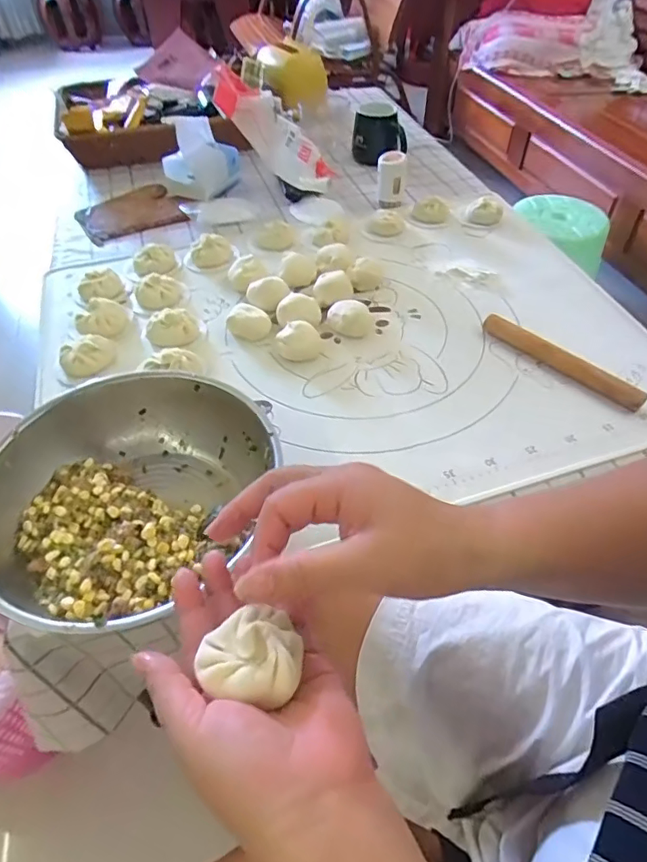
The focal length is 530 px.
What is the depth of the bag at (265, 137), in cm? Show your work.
Edge pixels: (217, 71), (323, 193)
Real size ≈ 27.9 cm
Size in pixels = √((323 - 217)² + (193 - 71)²) = 162 px
Depth = focal length · real size / size in pixels = 530 · 27.9 / 162 = 91.3 cm
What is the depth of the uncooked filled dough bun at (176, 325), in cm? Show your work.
Edge pixels: (145, 327), (200, 327)
Real size ≈ 7.2 cm
Size in pixels = 200 - 145 = 55 px
Depth = focal length · real size / size in pixels = 530 · 7.2 / 55 = 69.4 cm
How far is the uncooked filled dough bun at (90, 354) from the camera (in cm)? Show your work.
Edge pixels: (59, 356), (115, 356)
Real size ≈ 7.2 cm
Size in pixels = 115 - 59 = 56 px
Depth = focal length · real size / size in pixels = 530 · 7.2 / 56 = 68.1 cm
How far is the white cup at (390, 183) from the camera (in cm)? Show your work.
Edge pixels: (392, 151), (392, 208)
Real size ≈ 9.9 cm
Size in pixels = 208 - 151 = 57 px
Depth = focal length · real size / size in pixels = 530 · 9.9 / 57 = 92.1 cm
